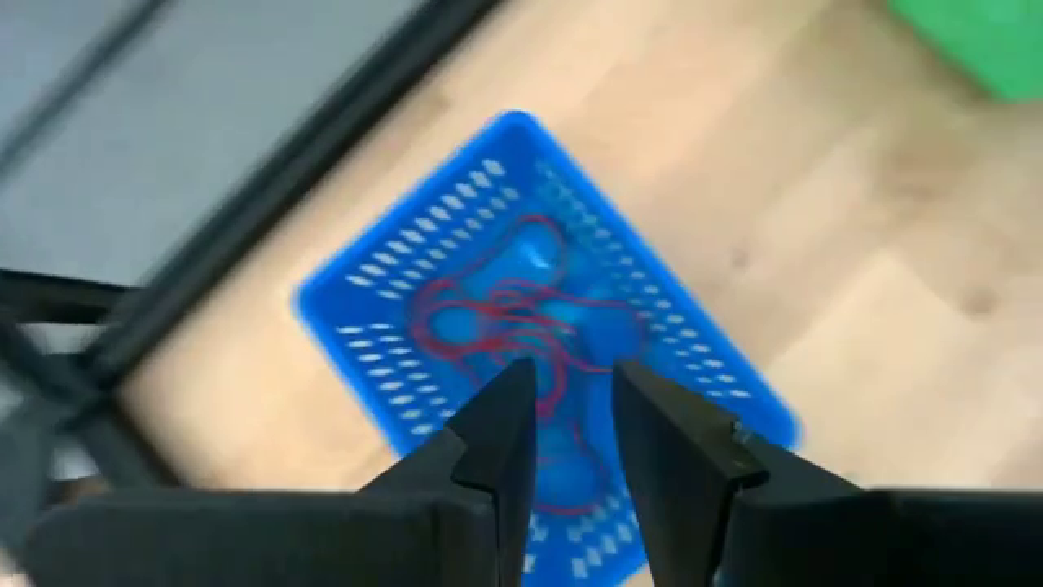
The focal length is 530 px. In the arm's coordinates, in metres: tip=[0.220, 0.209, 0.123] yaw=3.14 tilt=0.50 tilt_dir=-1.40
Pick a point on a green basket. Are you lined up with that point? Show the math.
Green basket: at (986, 31)
Spot straight below the gripper: (577, 383)
Gap right in the image ~ 0.160 m
Gap up in the image ~ 0.133 m
Image right, in the arm's axes = (cos(yaw), sin(yaw)) = (cos(3.14), sin(3.14)) = (-1.000, 0.002)
Image up, in the arm's axes = (-sin(yaw), cos(yaw)) = (-0.002, -1.000)
Move = gap right * image right + gap up * image up = 0.160 * (-1.000, 0.002) + 0.133 * (-0.002, -1.000) = (-0.160, -0.133) m
Goal = tip + move = (0.220, 0.209) + (-0.160, -0.133) = (0.060, 0.076) m
Distance to move = sqrt((-0.160)**2 + (-0.133)**2) = 0.208 m
Lined up (within 0.02 m)? 0.208 >= 0.02, so no
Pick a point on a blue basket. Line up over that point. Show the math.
Blue basket: at (512, 178)
Spot straight below the gripper: (577, 383)
Gap right in the image ~ -0.025 m
Gap up in the image ~ 0.085 m
Image right, in the arm's axes = (cos(yaw), sin(yaw)) = (cos(3.14), sin(3.14)) = (-1.000, 0.002)
Image up, in the arm's axes = (-sin(yaw), cos(yaw)) = (-0.002, -1.000)
Move = gap right * image right + gap up * image up = -0.025 * (-1.000, 0.002) + 0.085 * (-0.002, -1.000) = (0.025, -0.085) m
Goal = tip + move = (0.220, 0.209) + (0.025, -0.085) = (0.245, 0.124) m
Distance to move = sqrt(0.025**2 + (-0.085)**2) = 0.089 m
Lined up to begin with (within 0.02 m)? 0.089 >= 0.02, so no
